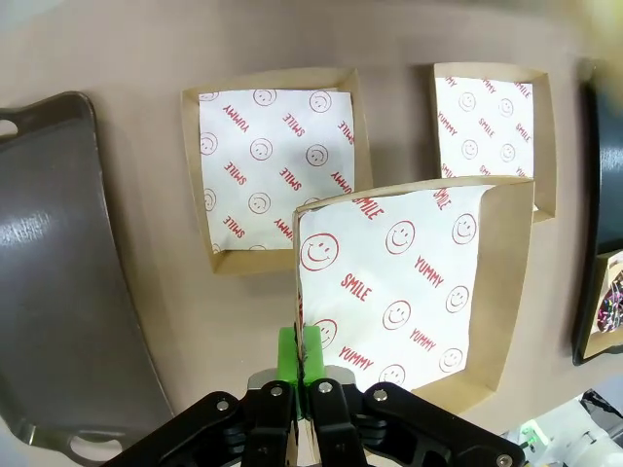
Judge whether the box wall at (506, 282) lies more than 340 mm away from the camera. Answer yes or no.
No.
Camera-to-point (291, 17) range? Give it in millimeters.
249
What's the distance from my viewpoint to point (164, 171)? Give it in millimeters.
270
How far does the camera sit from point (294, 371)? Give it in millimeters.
115
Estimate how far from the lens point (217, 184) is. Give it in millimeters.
276
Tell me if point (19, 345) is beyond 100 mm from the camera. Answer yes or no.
Yes.
